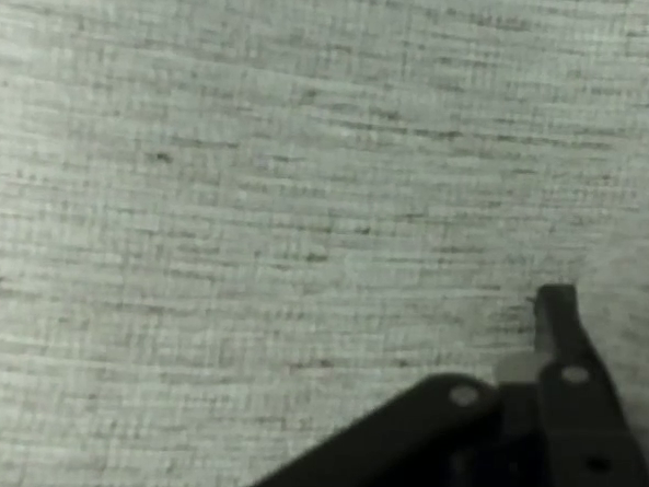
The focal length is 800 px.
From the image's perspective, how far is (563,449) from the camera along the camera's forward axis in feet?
0.322

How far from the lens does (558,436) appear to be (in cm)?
10.1

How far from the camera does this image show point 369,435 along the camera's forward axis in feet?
0.363

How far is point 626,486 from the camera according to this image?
9.0 cm

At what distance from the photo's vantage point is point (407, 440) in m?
0.108

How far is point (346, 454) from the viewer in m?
0.107

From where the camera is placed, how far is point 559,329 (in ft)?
0.462

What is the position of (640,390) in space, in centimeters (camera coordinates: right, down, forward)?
(4.9, 2.3, 11.9)

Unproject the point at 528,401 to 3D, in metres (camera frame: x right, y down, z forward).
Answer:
(0.032, 0.025, 0.125)

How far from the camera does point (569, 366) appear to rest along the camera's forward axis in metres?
0.127

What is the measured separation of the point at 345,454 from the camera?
10.7 centimetres
